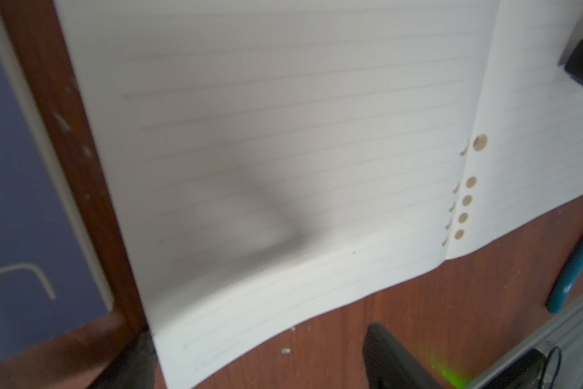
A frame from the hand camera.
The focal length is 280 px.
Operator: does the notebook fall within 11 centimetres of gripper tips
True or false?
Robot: True
